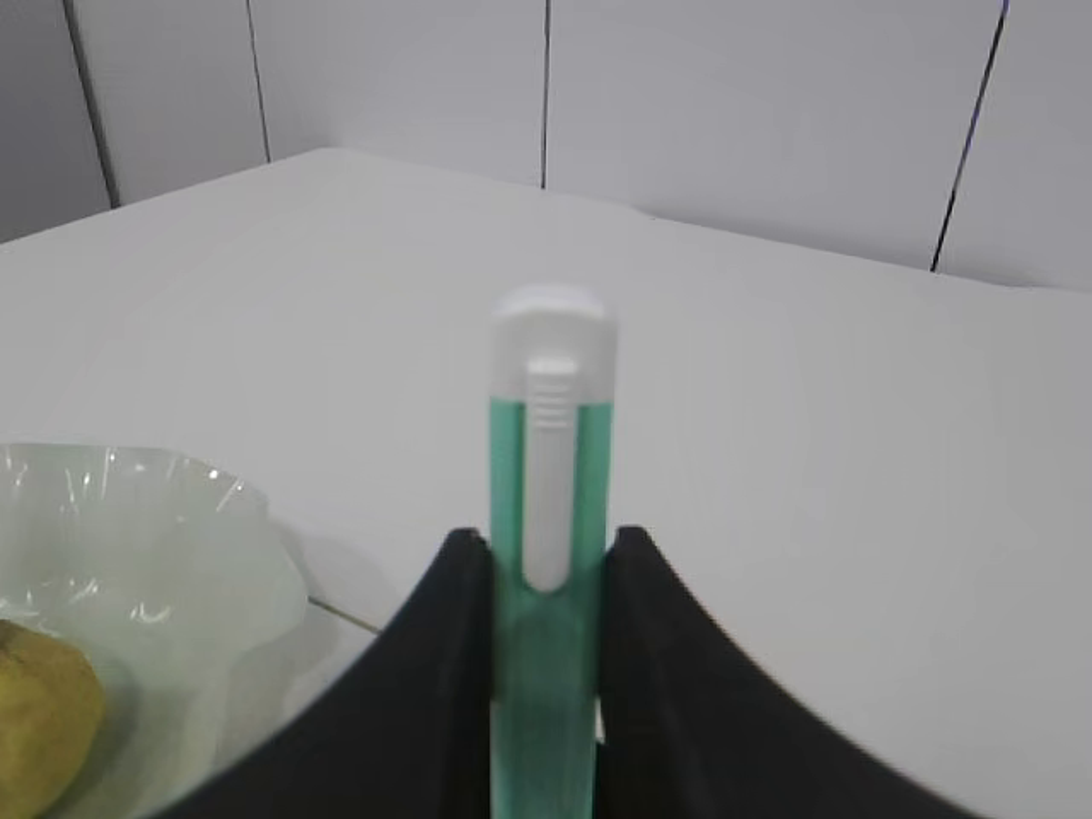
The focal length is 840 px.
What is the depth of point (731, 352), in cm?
58.8
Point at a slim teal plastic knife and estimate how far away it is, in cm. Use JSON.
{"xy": [555, 336], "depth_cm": 9.4}
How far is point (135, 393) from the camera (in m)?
0.523
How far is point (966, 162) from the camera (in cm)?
68.9
